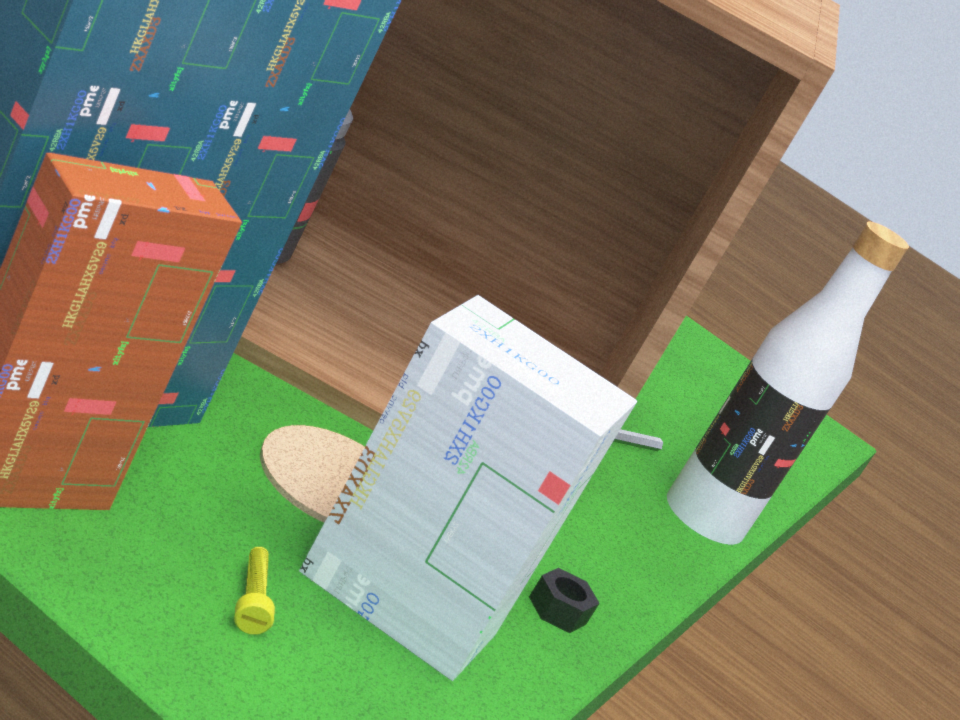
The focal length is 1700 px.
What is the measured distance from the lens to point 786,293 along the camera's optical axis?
4.432 metres

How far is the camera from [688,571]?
3.558 ft

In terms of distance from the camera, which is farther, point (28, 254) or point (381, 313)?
point (381, 313)

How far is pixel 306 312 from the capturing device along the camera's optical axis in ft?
3.645

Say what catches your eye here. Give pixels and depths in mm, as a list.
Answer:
- nut (563,600): 952 mm

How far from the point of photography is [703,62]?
113.4 cm

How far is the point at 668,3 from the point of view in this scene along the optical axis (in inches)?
36.16

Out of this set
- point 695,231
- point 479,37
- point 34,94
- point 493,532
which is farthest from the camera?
point 479,37

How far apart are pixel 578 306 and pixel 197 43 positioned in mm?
488

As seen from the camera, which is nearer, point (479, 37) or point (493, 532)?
point (493, 532)

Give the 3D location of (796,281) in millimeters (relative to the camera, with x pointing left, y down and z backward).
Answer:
(-847, -210, -4555)

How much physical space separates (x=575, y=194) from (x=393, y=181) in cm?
13.1

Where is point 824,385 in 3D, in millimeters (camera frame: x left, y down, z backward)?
(-219, 16, -1083)

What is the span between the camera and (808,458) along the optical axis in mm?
1328

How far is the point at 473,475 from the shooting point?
834 mm

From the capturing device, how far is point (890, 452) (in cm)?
383.0

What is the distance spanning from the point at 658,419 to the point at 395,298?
0.723 ft

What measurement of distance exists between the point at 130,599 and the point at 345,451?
8.79 inches
